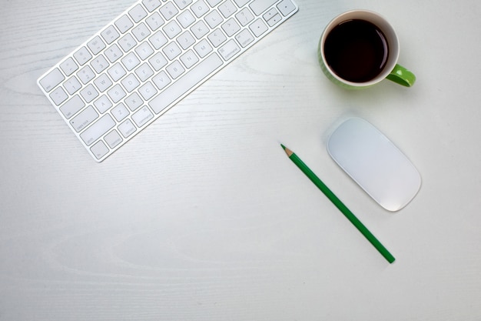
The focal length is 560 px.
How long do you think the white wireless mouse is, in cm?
11.1
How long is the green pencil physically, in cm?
17.6
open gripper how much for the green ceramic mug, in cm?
8.5
